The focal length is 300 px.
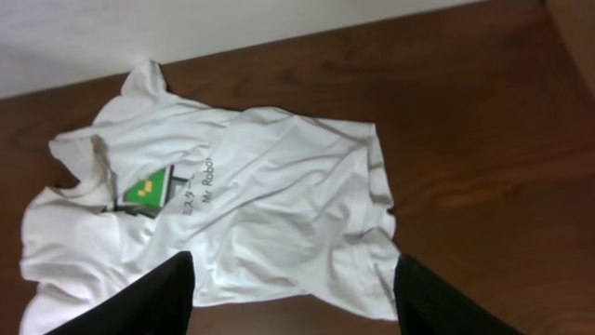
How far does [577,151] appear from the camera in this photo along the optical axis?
1.407 ft

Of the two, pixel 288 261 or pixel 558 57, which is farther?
pixel 558 57

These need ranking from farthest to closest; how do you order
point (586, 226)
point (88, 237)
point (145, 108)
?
point (145, 108) → point (88, 237) → point (586, 226)

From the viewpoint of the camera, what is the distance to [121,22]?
47.2cm

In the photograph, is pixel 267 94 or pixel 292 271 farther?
pixel 267 94

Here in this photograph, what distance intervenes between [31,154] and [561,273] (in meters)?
0.87

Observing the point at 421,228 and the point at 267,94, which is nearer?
the point at 421,228

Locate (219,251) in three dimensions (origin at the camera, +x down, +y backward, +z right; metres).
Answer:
(0.125, -0.442, -0.110)

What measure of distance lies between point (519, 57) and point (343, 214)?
1.267 feet

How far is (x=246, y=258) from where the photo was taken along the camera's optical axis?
0.44 m

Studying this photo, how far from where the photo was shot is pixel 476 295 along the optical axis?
0.39 meters

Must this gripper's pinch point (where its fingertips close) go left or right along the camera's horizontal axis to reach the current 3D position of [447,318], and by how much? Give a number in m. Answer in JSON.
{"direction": "right", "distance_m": 0.033}

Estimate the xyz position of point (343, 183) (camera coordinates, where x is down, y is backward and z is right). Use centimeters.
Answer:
(2.6, -45.5, 7.3)

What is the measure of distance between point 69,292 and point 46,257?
0.07 meters

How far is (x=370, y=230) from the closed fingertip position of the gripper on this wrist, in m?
0.36

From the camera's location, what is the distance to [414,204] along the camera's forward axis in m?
0.44

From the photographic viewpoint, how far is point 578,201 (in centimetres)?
40.9

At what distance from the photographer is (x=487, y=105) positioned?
468 millimetres

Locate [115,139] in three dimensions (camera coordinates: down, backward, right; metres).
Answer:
(-0.049, -0.540, -0.323)

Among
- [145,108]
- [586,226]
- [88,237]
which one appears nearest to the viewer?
[586,226]

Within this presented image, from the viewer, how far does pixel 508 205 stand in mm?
419

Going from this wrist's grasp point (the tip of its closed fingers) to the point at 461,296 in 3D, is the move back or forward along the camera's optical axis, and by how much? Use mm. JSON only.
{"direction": "back", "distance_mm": 27}

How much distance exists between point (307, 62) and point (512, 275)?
44.6cm

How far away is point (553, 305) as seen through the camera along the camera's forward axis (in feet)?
1.24

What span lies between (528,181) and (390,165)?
19.2 centimetres

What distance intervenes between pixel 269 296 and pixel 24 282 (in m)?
0.40

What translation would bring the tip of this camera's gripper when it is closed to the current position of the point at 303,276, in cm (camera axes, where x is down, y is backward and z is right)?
(11.4, -31.1, 1.2)
